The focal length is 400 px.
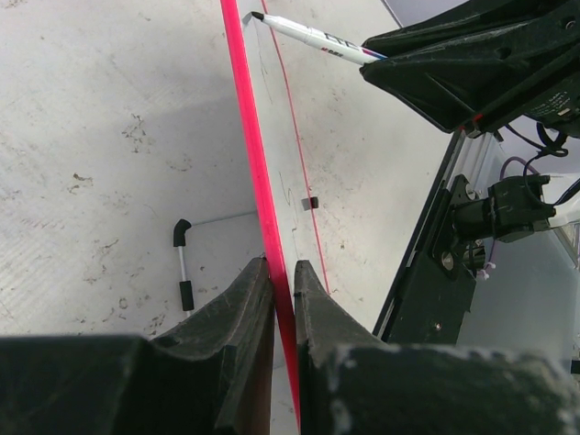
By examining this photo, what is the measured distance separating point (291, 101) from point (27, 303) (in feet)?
1.149

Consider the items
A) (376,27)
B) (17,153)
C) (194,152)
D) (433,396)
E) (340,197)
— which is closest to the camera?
(433,396)

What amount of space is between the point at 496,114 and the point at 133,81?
313mm

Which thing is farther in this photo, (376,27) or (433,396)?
(376,27)

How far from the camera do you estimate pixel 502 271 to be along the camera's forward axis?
729 millimetres

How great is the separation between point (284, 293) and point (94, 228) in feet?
0.837

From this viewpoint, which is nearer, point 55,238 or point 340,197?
point 55,238

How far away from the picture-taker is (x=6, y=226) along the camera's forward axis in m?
0.291

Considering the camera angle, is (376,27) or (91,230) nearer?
(91,230)

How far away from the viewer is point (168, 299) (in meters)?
0.349

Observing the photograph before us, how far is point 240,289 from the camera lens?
0.354 feet

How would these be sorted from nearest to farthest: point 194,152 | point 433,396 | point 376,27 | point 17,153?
point 433,396 < point 17,153 < point 194,152 < point 376,27

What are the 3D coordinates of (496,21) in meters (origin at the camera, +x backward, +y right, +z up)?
(-0.246, 0.130, 0.123)

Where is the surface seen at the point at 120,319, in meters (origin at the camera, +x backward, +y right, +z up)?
(-0.322, -0.137, -0.083)

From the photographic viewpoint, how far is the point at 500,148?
0.842 m

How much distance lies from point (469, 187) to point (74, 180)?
0.620 meters

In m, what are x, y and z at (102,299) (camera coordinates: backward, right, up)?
(-0.318, -0.150, -0.066)

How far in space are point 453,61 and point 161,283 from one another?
28.3cm

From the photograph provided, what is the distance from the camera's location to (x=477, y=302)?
652mm

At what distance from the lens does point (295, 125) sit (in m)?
0.487

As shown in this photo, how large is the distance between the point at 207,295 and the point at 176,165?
0.127 meters

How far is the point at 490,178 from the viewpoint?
2.551 ft

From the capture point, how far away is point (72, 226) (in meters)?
0.317
